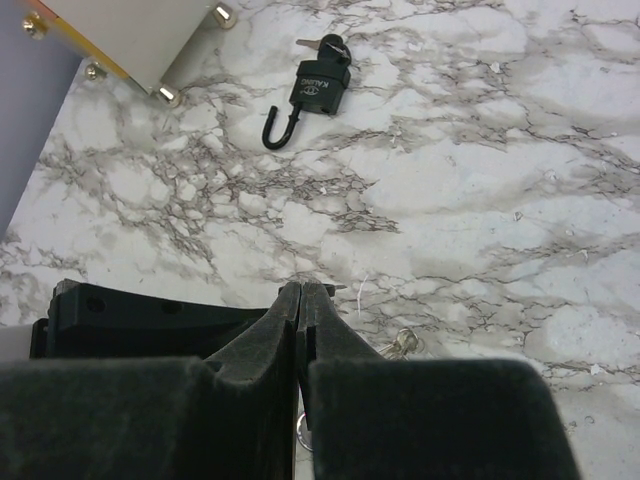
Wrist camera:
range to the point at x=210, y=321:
7.5 in
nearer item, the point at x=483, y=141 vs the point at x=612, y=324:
the point at x=612, y=324
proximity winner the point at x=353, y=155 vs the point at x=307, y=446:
the point at x=307, y=446
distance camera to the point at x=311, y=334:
3.7 in
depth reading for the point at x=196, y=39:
20.7 in
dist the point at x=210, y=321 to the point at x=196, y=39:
18.6 in
